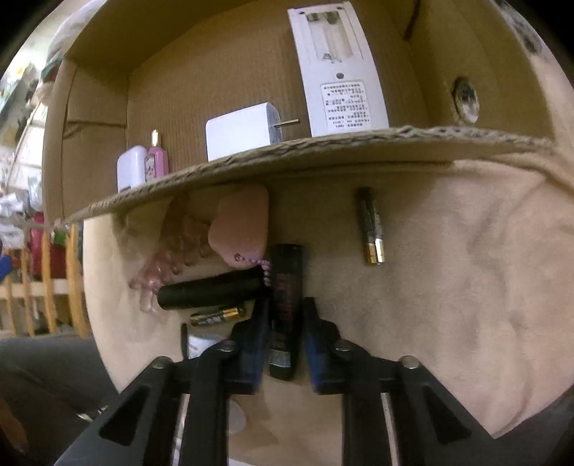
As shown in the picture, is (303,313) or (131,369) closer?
(303,313)

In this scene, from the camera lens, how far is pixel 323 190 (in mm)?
120

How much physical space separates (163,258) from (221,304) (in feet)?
0.215

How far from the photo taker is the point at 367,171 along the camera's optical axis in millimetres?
111

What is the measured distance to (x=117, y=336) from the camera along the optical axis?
0.595ft

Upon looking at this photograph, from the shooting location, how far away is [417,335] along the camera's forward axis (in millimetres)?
100

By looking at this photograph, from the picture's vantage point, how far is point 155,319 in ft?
0.517

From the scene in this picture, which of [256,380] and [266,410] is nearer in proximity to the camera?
[256,380]

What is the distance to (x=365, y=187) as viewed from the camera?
0.113 meters

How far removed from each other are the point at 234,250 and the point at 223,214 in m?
0.025

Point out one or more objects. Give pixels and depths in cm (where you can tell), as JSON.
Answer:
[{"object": "cardboard box", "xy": [323, 151]}, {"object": "white adapter", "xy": [240, 131], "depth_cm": 11.1}, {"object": "black cylinder", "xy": [212, 290], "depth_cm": 13.0}, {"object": "pink pouch", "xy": [244, 226], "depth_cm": 12.4}, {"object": "white remote", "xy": [341, 65], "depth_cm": 9.0}, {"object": "single battery", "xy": [219, 315], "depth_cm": 13.3}]

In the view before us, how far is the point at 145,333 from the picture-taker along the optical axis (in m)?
0.163

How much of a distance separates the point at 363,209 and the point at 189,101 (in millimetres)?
159

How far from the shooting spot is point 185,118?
0.143 metres

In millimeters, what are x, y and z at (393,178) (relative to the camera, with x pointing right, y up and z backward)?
(60, 39, -107)

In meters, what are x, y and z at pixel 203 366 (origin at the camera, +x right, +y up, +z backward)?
(-0.028, -0.041, -0.064)

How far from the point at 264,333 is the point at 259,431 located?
109 mm

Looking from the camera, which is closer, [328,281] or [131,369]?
[328,281]
